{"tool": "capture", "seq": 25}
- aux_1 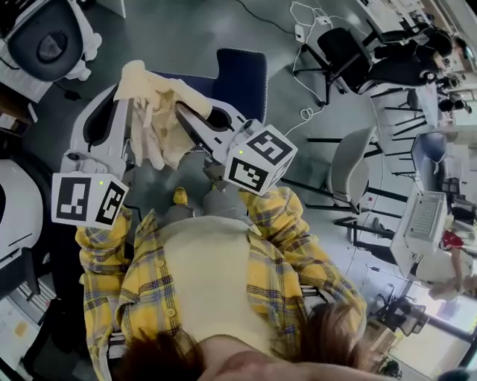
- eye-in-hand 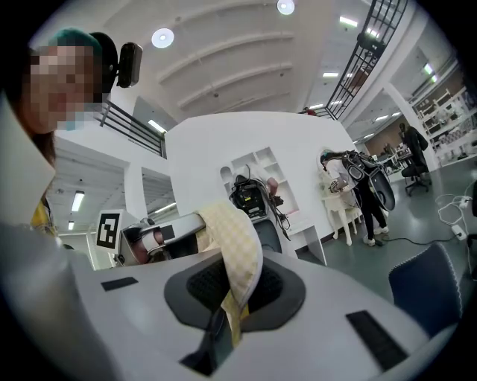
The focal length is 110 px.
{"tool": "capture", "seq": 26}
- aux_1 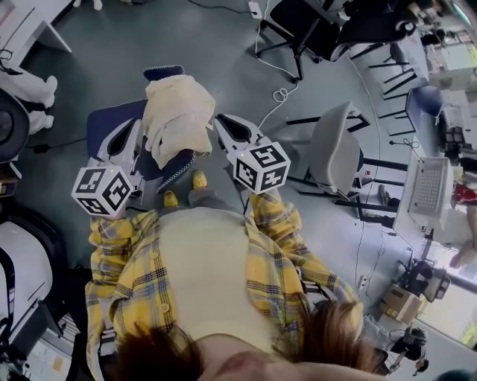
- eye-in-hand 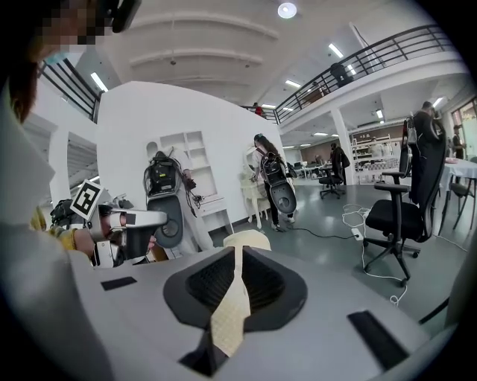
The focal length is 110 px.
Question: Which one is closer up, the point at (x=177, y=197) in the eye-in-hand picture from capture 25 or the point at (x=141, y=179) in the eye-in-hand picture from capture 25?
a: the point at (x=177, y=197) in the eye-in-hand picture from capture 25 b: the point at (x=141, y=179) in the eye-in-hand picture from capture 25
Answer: b

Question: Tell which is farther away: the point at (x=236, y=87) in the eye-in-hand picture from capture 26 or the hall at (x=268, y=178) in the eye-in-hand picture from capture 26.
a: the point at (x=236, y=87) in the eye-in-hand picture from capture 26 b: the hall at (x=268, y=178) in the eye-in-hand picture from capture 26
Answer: a

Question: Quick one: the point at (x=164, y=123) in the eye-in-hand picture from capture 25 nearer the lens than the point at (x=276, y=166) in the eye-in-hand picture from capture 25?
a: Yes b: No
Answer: b

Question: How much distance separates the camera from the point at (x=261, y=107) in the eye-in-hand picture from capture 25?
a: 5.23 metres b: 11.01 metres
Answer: a

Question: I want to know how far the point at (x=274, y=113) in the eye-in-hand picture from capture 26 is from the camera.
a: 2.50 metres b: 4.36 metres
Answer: b

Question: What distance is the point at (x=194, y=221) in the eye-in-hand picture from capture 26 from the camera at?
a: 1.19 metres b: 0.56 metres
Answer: a

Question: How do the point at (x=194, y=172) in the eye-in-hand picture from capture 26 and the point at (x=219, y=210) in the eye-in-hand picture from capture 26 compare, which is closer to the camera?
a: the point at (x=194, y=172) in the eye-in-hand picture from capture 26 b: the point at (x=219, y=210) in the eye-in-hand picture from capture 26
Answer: b

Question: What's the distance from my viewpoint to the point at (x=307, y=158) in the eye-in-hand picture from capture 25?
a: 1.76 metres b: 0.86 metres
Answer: a

